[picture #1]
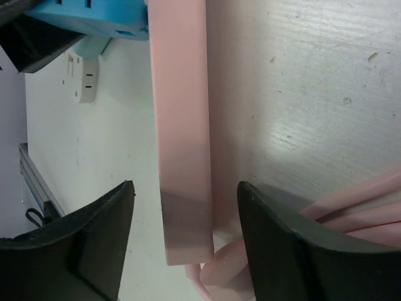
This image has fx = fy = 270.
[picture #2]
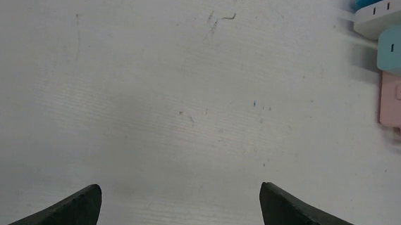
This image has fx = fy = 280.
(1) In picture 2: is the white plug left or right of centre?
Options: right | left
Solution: right
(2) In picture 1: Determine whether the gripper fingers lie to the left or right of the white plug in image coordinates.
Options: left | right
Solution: right
